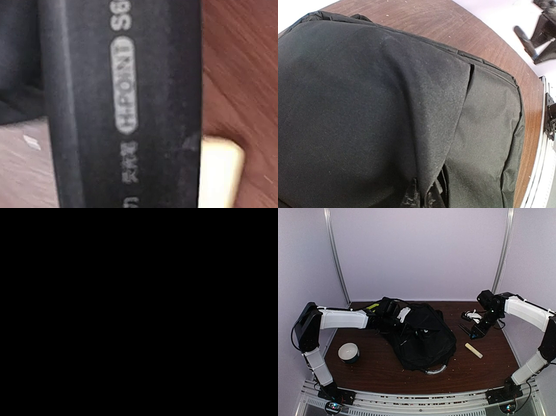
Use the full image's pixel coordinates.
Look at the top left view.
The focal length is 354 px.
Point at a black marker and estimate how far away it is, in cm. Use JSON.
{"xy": [119, 107], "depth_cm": 5.0}
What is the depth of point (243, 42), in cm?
19.8
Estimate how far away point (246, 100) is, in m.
0.20
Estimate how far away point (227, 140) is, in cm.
19.4
